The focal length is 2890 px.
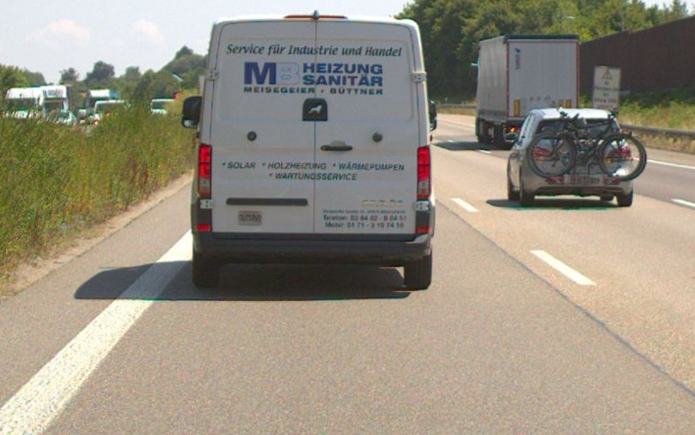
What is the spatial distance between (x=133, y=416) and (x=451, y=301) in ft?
29.3

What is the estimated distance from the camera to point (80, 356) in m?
17.5

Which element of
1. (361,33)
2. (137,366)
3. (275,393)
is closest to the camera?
(275,393)

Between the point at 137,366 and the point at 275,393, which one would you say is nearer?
the point at 275,393

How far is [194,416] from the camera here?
46.9ft

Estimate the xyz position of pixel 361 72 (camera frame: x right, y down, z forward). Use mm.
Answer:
(109, -1110, 22229)

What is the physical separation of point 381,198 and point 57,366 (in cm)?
578

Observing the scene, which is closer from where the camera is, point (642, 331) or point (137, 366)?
point (137, 366)

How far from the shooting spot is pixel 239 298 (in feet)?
74.9

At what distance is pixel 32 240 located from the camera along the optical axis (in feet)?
89.3

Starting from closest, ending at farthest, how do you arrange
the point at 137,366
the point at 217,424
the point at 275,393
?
the point at 217,424, the point at 275,393, the point at 137,366

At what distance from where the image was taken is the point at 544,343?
18.8 metres

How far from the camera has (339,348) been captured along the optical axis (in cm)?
1839

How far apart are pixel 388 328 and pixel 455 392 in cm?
457

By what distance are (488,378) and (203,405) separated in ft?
7.10

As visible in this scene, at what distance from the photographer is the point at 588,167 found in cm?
4387

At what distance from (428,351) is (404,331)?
1553mm

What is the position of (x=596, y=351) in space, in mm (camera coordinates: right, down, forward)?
(1582, 844, 18414)

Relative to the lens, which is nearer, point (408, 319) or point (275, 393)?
point (275, 393)

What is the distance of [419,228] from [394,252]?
27 cm

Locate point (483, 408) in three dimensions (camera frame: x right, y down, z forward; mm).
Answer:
(691, 962, 14658)

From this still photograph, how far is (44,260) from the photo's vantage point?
92.3 ft

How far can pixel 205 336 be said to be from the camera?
19154 mm
